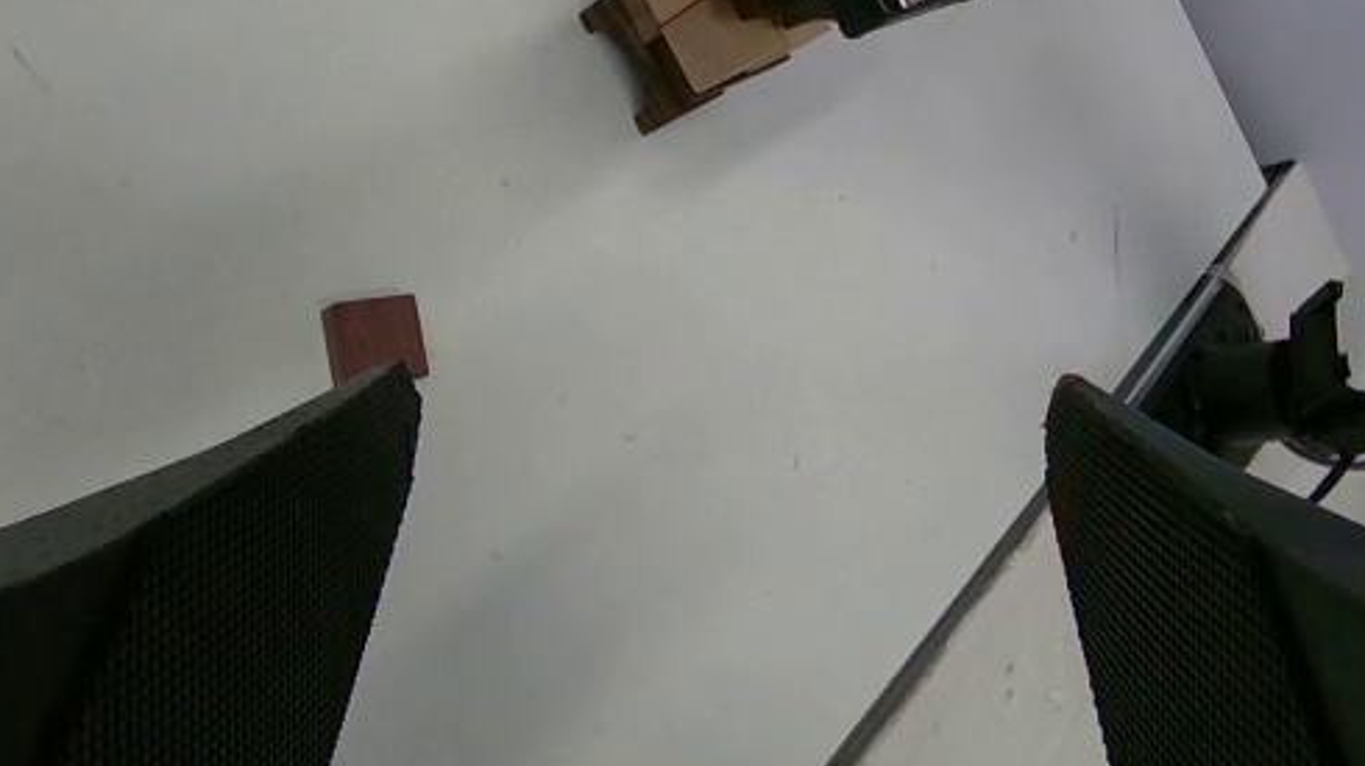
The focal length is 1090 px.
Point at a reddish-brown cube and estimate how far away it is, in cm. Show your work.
Position in the image: (371, 335)
Edge pixels: (326, 346), (423, 334)
Size in pixels = √((423 − 326)² + (346 − 334)²) = 98 px
Real size ≈ 3.2 cm
Depth = focal length × real size / size in pixels = 1090 × 3.2 / 98 = 35.6 cm
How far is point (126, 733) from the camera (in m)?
0.084
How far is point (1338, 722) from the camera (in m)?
0.071
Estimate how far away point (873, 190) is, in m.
0.565
